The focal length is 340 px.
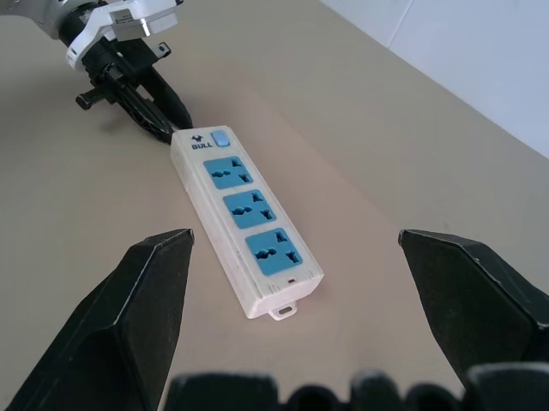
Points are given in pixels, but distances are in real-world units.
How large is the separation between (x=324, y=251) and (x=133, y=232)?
0.535 ft

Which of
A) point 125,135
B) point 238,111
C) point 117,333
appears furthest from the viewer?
point 238,111

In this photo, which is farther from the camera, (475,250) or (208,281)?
(208,281)

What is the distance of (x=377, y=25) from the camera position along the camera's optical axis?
0.635m

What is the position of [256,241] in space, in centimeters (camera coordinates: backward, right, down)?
(-25.2, -1.0, 2.7)

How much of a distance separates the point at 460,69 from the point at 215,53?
401 millimetres

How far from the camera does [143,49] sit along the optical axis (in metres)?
0.313

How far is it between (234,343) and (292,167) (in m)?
0.199

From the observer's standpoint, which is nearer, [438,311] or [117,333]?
[117,333]

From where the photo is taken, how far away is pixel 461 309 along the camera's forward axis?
0.243ft

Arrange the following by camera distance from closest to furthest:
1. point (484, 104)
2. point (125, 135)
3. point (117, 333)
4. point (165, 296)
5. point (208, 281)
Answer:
1. point (117, 333)
2. point (165, 296)
3. point (208, 281)
4. point (125, 135)
5. point (484, 104)

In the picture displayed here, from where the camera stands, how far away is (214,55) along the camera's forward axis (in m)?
0.474

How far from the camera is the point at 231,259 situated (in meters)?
0.249

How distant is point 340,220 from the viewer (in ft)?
1.115

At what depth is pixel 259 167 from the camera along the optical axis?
354 millimetres

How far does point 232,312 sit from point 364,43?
0.625 m

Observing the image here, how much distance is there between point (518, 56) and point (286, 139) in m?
0.390

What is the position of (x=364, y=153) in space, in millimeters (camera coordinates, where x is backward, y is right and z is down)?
(-426, 119, -64)

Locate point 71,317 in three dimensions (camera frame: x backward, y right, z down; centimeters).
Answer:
(-6.0, -3.5, 2.0)

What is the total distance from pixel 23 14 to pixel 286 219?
0.276 metres

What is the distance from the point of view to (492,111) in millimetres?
542

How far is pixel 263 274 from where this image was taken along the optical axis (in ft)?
0.778
